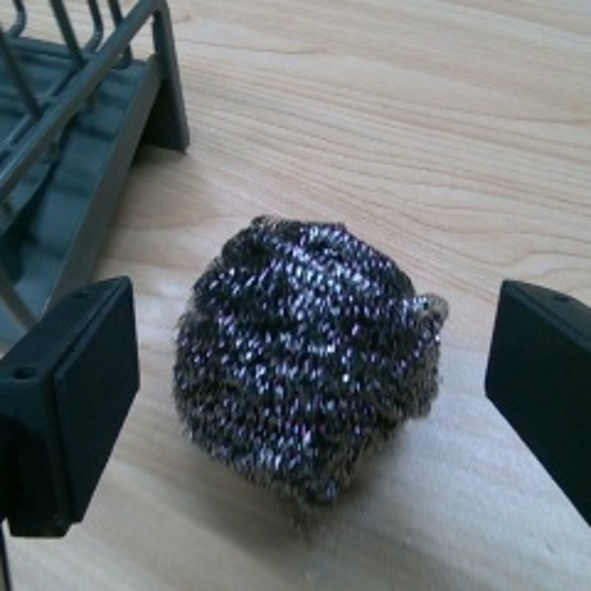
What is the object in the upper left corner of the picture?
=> It is part of a dark grey-green rack with upright prongs, resembling a dish rack.
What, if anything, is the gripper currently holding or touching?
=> Nothing; its jaws are open.
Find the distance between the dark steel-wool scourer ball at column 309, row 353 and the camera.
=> The dark steel-wool scourer ball at column 309, row 353 sits about 10.7cm away.
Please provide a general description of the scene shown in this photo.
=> A dark, shiny metal scouring ball rests on a light wood-grain surface, between the two open black jaws of a gripper. Part of a dark grey-green rack with upright prongs is visible in the upper left corner.
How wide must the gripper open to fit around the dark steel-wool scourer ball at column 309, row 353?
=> Roughly 5.5cm.
